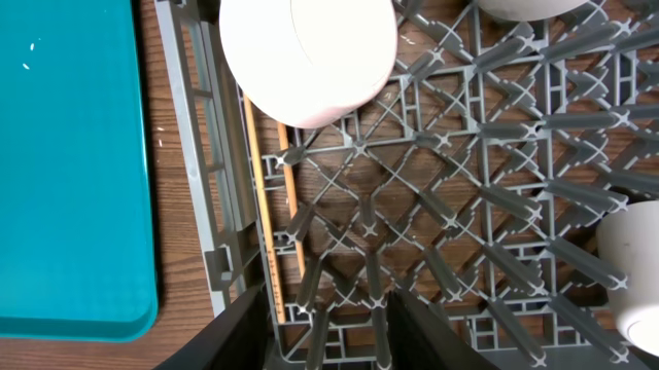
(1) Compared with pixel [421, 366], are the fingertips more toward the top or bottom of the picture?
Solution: top
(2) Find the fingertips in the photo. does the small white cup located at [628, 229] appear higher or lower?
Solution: higher
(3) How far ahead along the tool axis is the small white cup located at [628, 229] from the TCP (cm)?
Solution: 12.8 centimetres
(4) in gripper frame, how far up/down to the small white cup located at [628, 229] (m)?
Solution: 0.055 metres down
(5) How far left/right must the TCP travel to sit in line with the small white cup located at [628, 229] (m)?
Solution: 0.211 metres to the right
